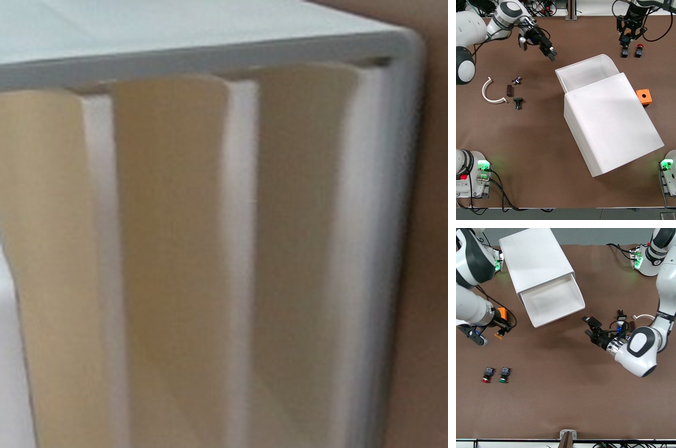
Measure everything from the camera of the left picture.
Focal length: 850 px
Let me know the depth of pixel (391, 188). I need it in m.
0.427 m

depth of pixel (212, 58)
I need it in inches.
14.3 in

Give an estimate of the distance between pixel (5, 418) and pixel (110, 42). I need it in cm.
19.2 cm

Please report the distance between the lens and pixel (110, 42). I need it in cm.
36.6 cm

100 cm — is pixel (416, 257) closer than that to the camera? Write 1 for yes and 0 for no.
1

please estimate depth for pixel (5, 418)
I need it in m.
0.223 m

